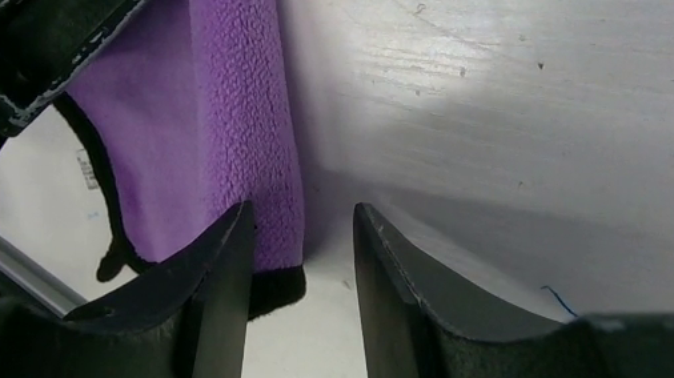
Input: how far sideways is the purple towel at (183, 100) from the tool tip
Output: Left 4.2 cm.
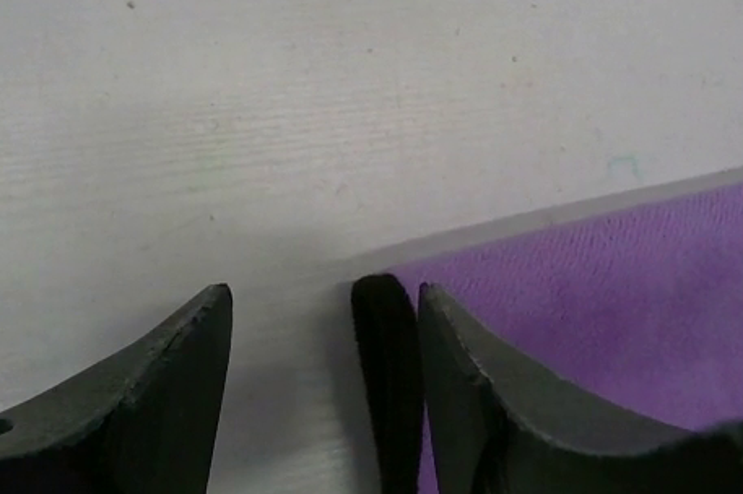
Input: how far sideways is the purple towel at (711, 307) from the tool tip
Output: Right 12.7 cm.
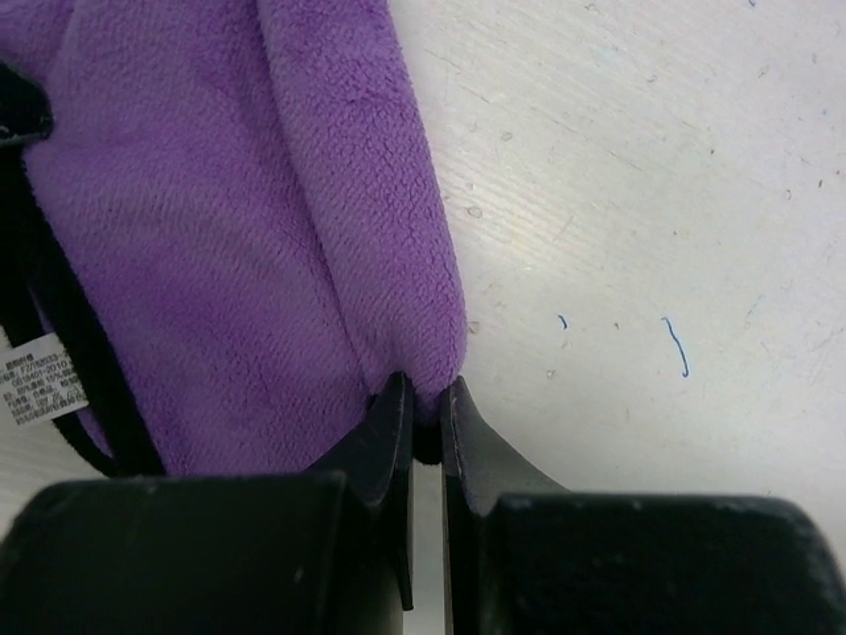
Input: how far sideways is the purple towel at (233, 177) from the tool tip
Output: Left 4.9 cm.
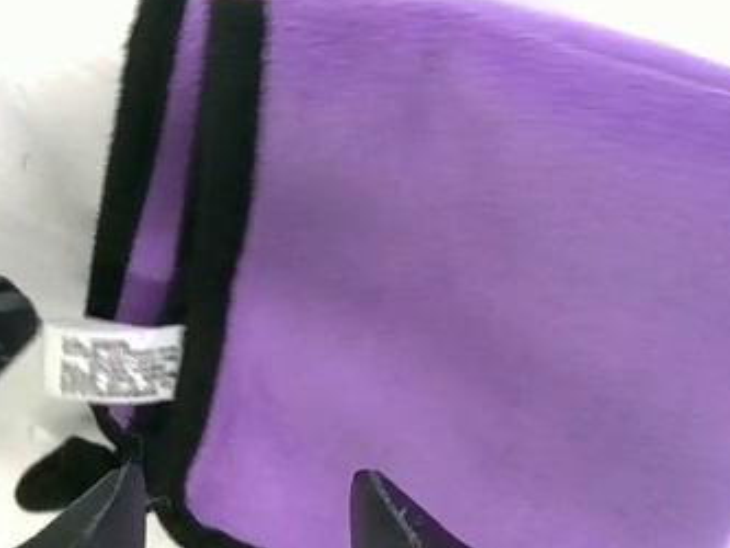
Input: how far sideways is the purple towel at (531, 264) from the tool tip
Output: Right 5.4 cm.
